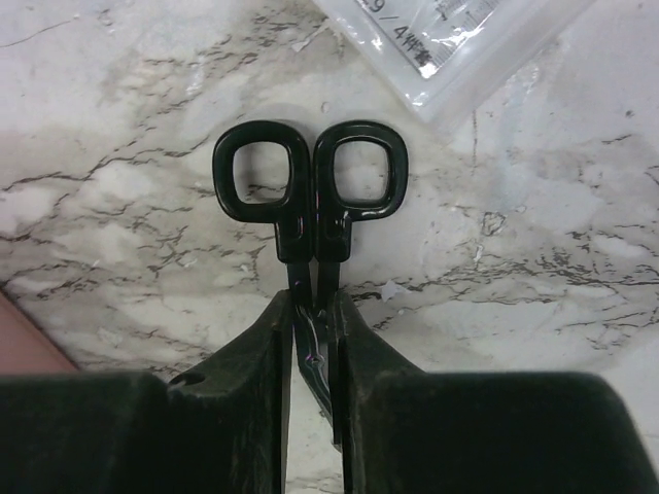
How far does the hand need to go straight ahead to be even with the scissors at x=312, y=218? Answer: 1.6 centimetres
